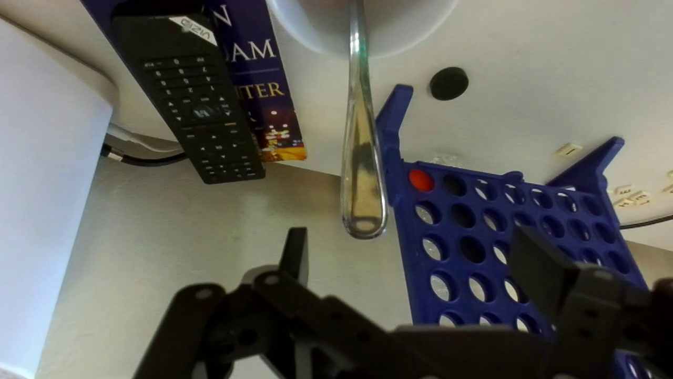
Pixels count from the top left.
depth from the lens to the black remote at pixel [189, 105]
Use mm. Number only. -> 252
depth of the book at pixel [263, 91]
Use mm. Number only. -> 283
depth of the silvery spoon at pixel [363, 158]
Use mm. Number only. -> 172
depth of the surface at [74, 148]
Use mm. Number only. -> 245
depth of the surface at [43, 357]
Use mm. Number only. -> 280
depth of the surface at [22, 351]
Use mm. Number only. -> 188
